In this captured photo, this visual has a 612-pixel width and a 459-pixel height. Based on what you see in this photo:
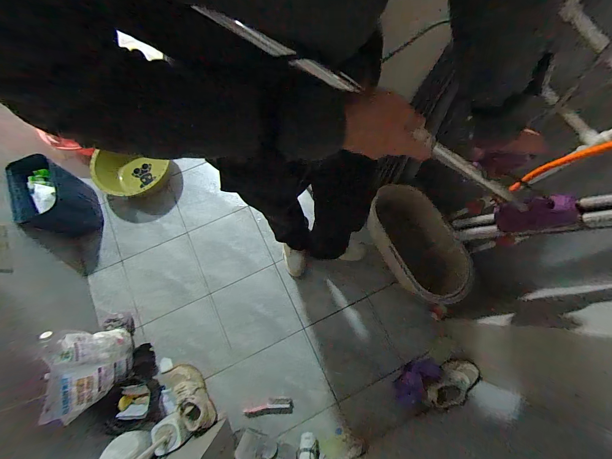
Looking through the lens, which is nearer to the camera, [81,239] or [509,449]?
[509,449]

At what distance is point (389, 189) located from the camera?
1.11m

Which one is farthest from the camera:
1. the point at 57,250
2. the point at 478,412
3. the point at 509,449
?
the point at 57,250

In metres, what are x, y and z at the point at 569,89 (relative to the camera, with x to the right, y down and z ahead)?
(0.550, -0.292, 0.565)

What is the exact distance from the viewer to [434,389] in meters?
1.01

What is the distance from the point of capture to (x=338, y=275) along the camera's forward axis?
115.0 cm

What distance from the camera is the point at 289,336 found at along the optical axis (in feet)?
3.64

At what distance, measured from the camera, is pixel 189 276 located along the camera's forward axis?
1.18 m

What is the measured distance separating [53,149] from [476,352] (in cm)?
193.3

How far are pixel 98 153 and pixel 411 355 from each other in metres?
1.60

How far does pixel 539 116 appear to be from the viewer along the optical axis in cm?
61.9

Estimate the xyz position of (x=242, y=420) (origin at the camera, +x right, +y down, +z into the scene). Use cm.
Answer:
(-23.4, 70.7, 100.1)

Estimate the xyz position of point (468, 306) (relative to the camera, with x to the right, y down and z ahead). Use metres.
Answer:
(0.628, 0.297, 1.048)

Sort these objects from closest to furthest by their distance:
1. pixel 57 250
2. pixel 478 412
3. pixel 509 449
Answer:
pixel 509 449 < pixel 478 412 < pixel 57 250

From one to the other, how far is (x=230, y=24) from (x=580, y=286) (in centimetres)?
101.7

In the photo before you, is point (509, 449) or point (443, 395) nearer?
point (509, 449)

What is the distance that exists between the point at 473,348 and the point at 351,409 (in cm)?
51.4

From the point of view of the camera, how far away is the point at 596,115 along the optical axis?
21.93 inches

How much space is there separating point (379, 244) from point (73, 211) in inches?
49.85

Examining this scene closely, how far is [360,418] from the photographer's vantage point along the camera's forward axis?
1021 mm

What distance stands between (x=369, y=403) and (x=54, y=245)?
1.35 meters

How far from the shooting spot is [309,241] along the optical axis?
44.70 inches
